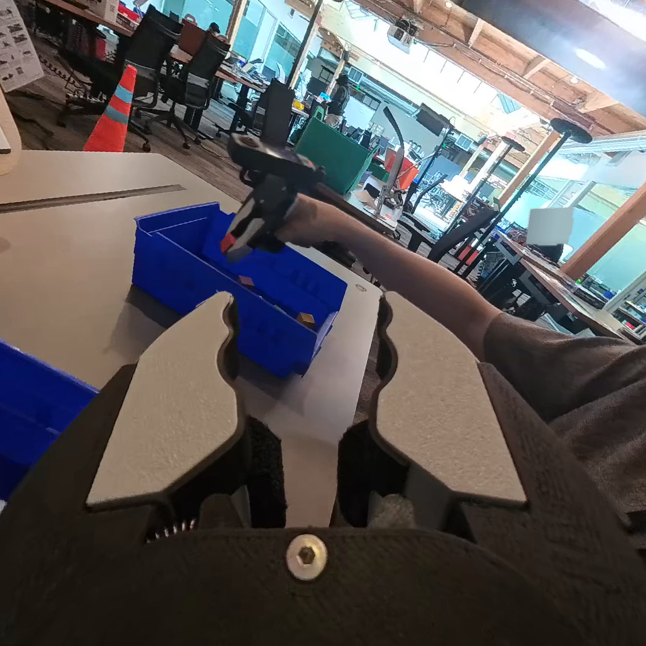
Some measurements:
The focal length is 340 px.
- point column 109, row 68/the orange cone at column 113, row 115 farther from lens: Point column 109, row 68.
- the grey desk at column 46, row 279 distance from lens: 0.417 metres.
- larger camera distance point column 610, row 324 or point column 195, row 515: Point column 610, row 324.
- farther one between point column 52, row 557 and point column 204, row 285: Point column 204, row 285.
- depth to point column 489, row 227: 3.787 metres.
